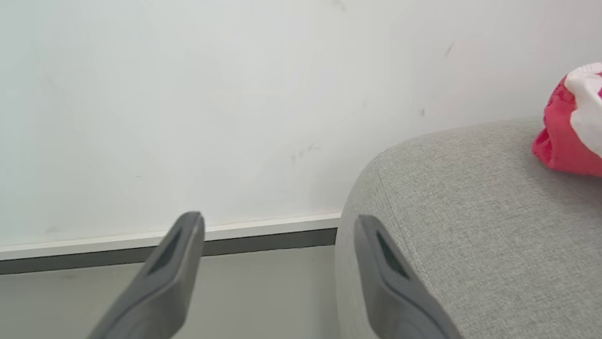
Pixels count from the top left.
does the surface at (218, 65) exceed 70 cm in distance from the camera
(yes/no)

no

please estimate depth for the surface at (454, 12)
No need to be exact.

55 cm

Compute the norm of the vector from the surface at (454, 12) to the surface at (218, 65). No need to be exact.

34 cm

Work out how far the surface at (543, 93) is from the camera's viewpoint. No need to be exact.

61 cm

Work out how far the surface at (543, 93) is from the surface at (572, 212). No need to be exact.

46 cm

